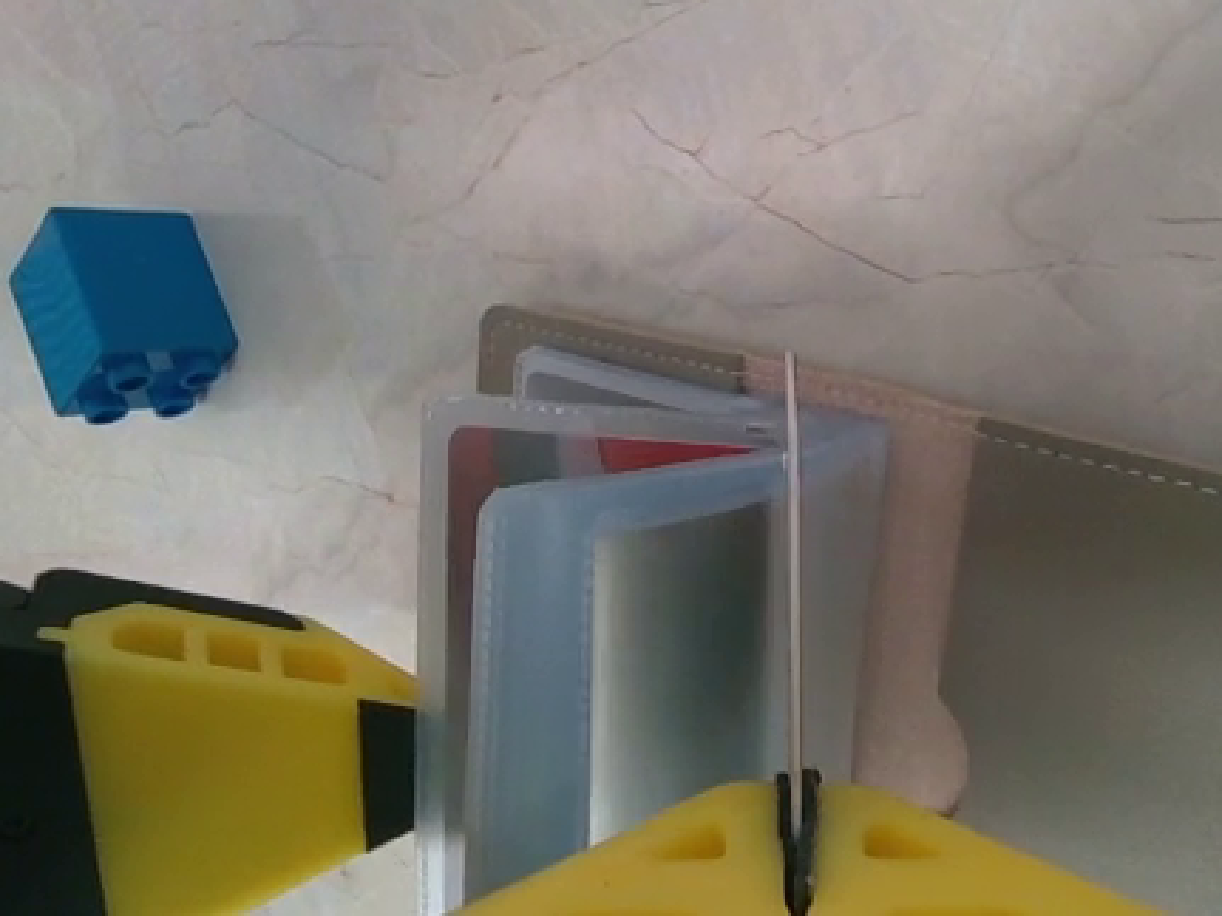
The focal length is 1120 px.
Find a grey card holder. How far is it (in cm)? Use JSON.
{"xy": [1163, 650], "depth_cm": 14.3}
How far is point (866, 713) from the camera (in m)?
0.17
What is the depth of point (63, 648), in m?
0.15
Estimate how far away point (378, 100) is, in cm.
22.8
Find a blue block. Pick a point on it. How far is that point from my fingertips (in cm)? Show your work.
Where the fingertips would meet: at (798, 846), depth ≈ 9.3 cm
Blue block: at (123, 307), depth ≈ 25.2 cm
Forward = object depth - fingertip depth = 25.2 - 9.3 = 15.9 cm
Right of the fingertips ≈ -15.1 cm
Down from the fingertips ≈ -6.2 cm
Distance = sqrt(forward^2 + right^2 + down^2) = sqrt(15.9^2 + (-15.1)^2 + (-6.2)^2) = 22.8 cm
